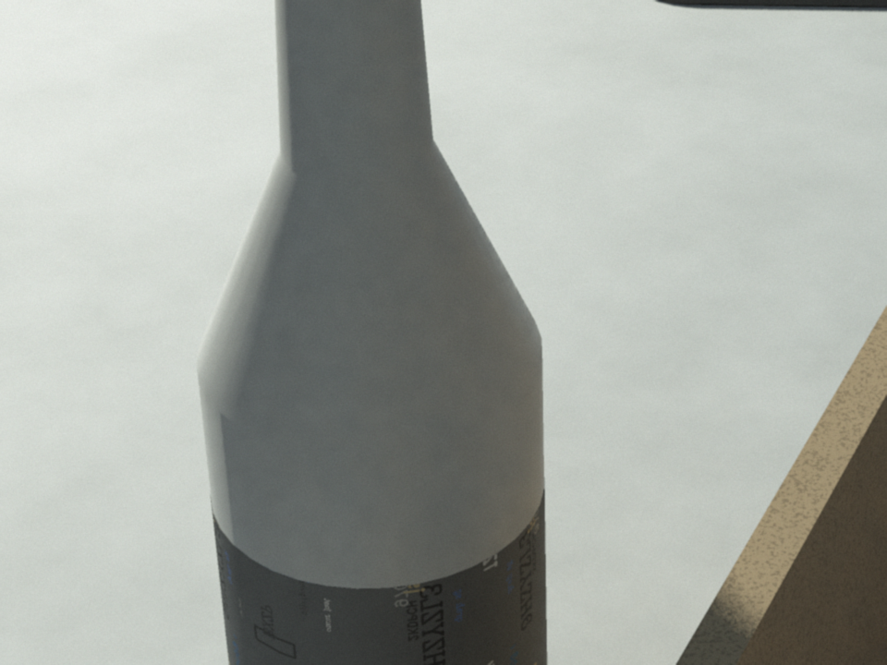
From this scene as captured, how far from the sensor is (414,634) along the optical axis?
0.524m

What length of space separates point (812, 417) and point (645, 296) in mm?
94

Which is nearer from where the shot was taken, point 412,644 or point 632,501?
point 412,644

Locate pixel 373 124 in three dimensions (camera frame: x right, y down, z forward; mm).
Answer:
(-14, -42, 480)

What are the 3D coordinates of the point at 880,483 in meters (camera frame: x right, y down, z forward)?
(0.100, 0.034, 0.549)

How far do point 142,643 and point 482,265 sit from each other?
271 mm

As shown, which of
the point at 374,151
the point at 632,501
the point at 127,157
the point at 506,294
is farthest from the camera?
the point at 127,157

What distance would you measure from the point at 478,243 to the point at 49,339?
39.9 cm

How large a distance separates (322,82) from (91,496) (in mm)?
349

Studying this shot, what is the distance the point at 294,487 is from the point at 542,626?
3.32 inches

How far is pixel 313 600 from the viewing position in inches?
20.50

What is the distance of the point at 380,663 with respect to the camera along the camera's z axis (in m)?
0.527

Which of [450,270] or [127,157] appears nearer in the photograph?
[450,270]

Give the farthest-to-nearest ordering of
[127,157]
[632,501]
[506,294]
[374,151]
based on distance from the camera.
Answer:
[127,157]
[632,501]
[506,294]
[374,151]

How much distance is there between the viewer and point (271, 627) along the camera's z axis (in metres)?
0.533

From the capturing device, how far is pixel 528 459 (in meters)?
0.523

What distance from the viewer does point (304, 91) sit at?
0.479 meters

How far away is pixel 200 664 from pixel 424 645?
212mm

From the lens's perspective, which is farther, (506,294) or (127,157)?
(127,157)

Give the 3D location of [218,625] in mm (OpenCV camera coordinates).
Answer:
(-69, 90, 738)

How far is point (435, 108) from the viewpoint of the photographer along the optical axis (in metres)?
1.014

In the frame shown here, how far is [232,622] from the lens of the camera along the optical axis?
0.548 m

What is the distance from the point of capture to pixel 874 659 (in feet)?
1.932
